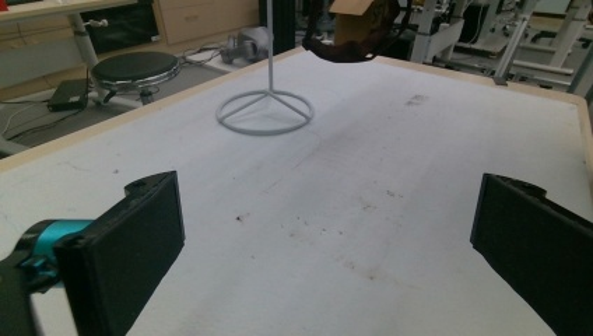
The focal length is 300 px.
[request] Estimate the distance from the camera to point x=193, y=139. Measure in inches. Return JSON.
[reply] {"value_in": 14.7}
[request] How far is point x=141, y=153 from me, looking through this camera? Measure in inches. Return JSON.
[reply] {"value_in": 13.7}
[request] Please report the distance between the lens and point x=69, y=30. Measure in inches. Return JSON.
[reply] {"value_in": 63.7}
[request] Tell me if point x=465, y=269 is nearer to the camera than 5.6 inches. Return JSON.
[reply] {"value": false}
[request] Who is nearer to the camera, point x=541, y=126 or point x=558, y=161? Return JSON.
[reply] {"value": "point x=558, y=161"}
[request] What's the camera depth reading for point x=388, y=177? Measure in inches. Return JSON.
[reply] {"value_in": 12.5}
